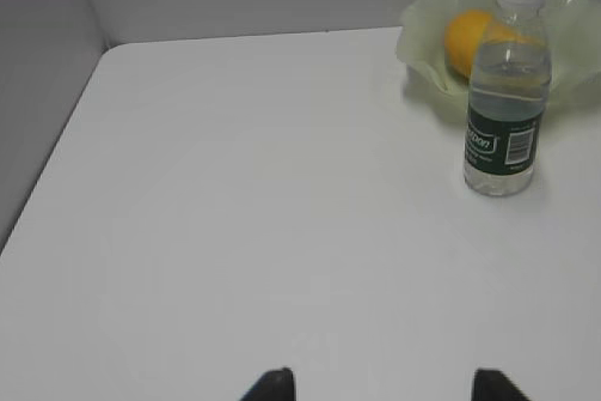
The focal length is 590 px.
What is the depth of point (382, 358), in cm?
39.7
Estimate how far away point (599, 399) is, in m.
0.37
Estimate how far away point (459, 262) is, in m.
0.45
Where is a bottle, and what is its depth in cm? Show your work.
Location: (509, 80)
Edges: (470, 88), (548, 94)
Span in the image = √((548 - 470)² + (94 - 88)²) = 78 px
Actual span ≈ 5.6 cm
Distance = focal length · actual span / span in the image = 590 · 5.6 / 78 = 42.4 cm
